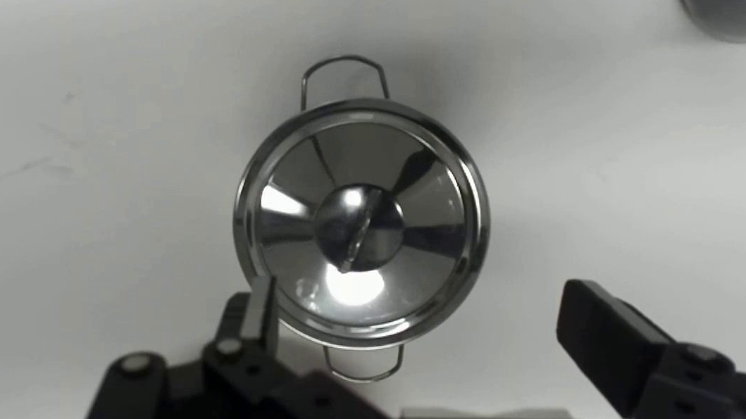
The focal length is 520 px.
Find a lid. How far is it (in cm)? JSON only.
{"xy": [291, 264], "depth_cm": 20.9}
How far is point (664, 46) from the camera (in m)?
0.253
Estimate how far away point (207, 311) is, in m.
0.289
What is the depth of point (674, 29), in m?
0.251
